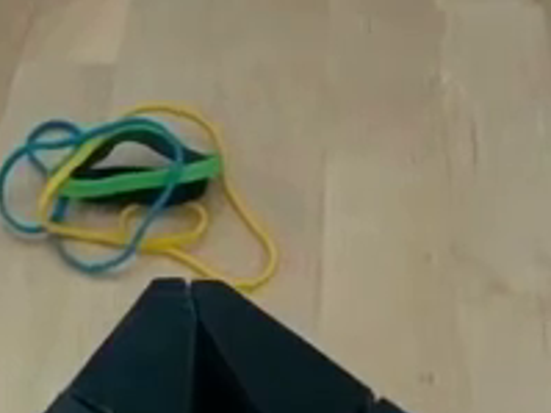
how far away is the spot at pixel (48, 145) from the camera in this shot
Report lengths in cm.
Roughly 37.1 cm from the viewpoint.
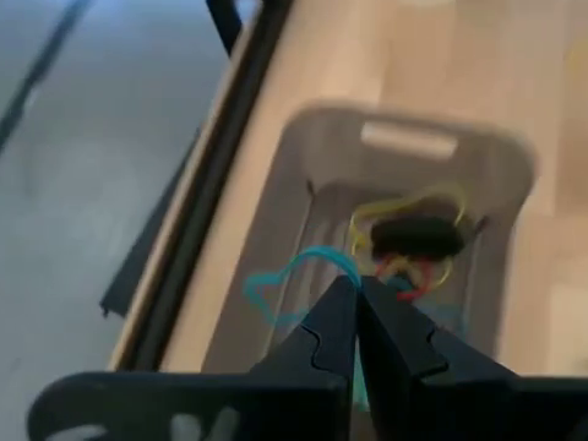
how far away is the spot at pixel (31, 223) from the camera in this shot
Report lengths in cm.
Roughly 141.8 cm from the viewpoint.
